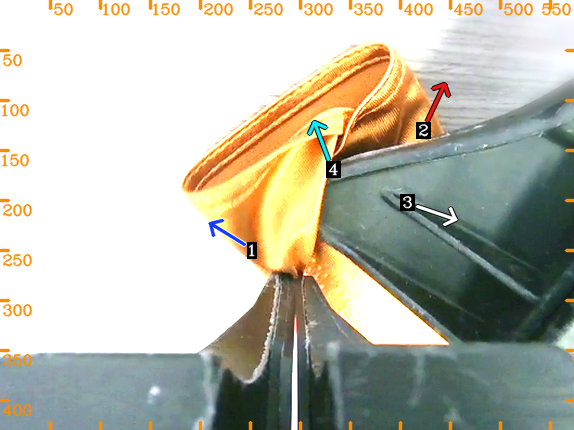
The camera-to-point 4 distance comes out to 0.135 m.
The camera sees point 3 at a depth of 0.114 m.
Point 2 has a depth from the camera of 0.151 m.
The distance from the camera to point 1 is 0.149 m.
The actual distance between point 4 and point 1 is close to 0.050 m.
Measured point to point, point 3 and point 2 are 0.061 m apart.
